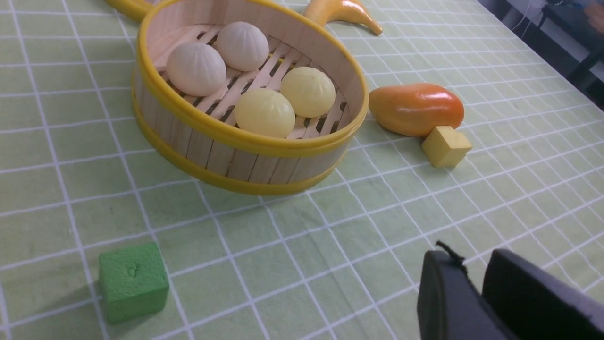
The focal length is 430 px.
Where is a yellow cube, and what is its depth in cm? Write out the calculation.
Pixel: (445, 145)
Edge pixels: (429, 134), (461, 160)
Apparent size = √((461 − 429)² + (160 − 134)²) = 41 px
Physical size ≈ 5.0 cm
Depth = focal length × physical size ÷ apparent size = 430 × 5.0 ÷ 41 = 52.4 cm
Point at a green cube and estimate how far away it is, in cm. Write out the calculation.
Pixel: (133, 276)
Edge pixels: (126, 248), (141, 316)
Apparent size = √((141 − 126)² + (316 − 248)²) = 70 px
Physical size ≈ 4.5 cm
Depth = focal length × physical size ÷ apparent size = 430 × 4.5 ÷ 70 = 27.6 cm
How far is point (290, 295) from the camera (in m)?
0.329
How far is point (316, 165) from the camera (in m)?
0.382
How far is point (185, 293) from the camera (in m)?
0.301
